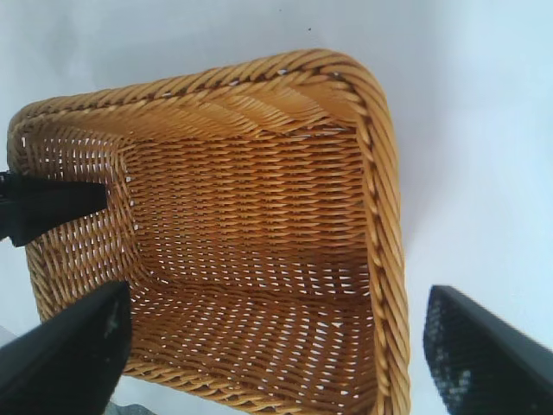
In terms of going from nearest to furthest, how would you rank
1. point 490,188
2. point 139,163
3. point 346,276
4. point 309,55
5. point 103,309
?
point 103,309 < point 309,55 < point 490,188 < point 346,276 < point 139,163

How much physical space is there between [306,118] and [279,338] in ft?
0.477

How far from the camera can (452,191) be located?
0.259m

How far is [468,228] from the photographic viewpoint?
259 millimetres

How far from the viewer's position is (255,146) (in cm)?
30.8

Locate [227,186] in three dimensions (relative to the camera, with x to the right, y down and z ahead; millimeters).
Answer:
(-40, -13, 328)

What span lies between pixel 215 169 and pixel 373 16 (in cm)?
15.2

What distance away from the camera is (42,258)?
332 millimetres

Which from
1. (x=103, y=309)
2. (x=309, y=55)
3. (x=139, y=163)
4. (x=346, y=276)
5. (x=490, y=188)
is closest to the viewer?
(x=103, y=309)

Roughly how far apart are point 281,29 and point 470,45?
0.388ft

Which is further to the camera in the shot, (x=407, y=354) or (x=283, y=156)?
(x=283, y=156)

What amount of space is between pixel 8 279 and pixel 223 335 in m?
0.375

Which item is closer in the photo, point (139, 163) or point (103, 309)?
point (103, 309)

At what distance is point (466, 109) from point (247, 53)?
0.490 ft

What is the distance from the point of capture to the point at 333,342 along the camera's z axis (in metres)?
0.279

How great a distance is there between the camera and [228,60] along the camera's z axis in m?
0.314

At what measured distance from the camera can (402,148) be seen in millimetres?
268

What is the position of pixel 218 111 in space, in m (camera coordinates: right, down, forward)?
(-0.036, -0.053, 0.252)

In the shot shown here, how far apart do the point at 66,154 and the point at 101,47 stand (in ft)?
0.332

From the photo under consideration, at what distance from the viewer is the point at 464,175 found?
10.03 inches

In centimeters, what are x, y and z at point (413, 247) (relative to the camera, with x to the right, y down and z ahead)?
(8.4, 2.8, 27.7)

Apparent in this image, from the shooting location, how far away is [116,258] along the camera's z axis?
1.240ft

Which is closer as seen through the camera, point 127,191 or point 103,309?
point 103,309
